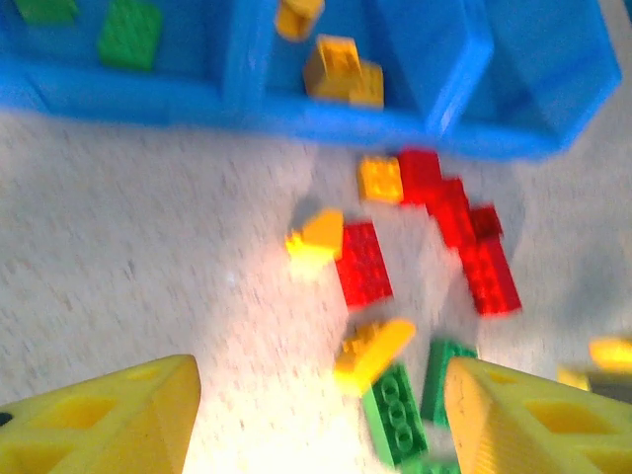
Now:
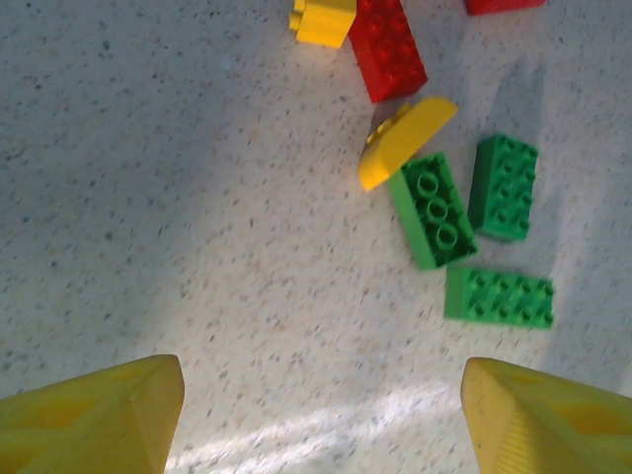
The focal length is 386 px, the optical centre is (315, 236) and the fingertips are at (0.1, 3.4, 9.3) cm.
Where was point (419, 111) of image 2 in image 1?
[386, 335]
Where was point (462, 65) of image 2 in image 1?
[420, 273]
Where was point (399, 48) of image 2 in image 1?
[372, 272]
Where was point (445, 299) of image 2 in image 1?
out of view
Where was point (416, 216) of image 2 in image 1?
[379, 419]
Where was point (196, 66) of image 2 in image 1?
[205, 281]
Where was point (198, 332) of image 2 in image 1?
out of view
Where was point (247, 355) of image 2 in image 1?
out of view
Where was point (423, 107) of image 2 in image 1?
[389, 330]
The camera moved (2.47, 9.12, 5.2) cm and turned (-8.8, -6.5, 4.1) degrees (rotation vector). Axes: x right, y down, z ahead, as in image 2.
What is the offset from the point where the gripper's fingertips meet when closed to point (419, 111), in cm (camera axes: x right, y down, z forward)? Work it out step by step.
Same point in image 1: (386, 335)
Lens distortion: small
Without the rotation = (386, 335) rotated by (8.8, 6.5, -4.1) degrees = (435, 269)
Disparity in y = 269 − 111 = 158 px
Pixels from centre = 269 − 236 = 33 px
Depth = (focal length × move down − pixels from centre × move ahead) ÷ disparity = (386 × 9.12 − 33 × 5.2) ÷ 158 = (3520.32 − 171.6) ÷ 158 = 3348.72 ÷ 158 = 21.2 cm
Right of the camera = (x − centre x) × depth ÷ focal length = (419 − 315) × 21.2 ÷ 386 = 5.7 cm
Down from the camera = (y − centre y) × depth ÷ focal length = (111 − 236) × 21.2 ÷ 386 = -6.9 cm
From the fingertips = (right, down, depth) − fingertips = (5.7, -6.9, 21.2) − (0.1, 3.4, 9.3) = (5.6, -10.3, 11.9) cm
Between the fingers? no
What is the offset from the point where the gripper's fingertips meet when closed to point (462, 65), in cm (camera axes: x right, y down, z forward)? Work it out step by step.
Same point in image 1: (420, 273)
Lens distortion: small
Without the rotation = (420, 273) rotated by (8.8, 6.5, -4.1) degrees = (469, 204)
Disparity in y = 204 − 65 = 139 px
Pixels from centre = 204 − 236 = -32 px
Depth = (focal length × move down − pixels from centre × move ahead) ÷ disparity = (386 × 9.12 − (-32) × 5.2) ÷ 139 = (3520.32 − (-166.4)) ÷ 139 = 3686.72 ÷ 139 = 26.5 cm
Right of the camera ≈ 10.2 cm
Down from the camera ≈ -11.9 cm
From the fingertips = (right, down, depth) − fingertips = (10.2, -11.9, 26.5) − (0.1, 3.4, 9.3) = (10.1, -15.3, 17.2) cm
Between the fingers? no
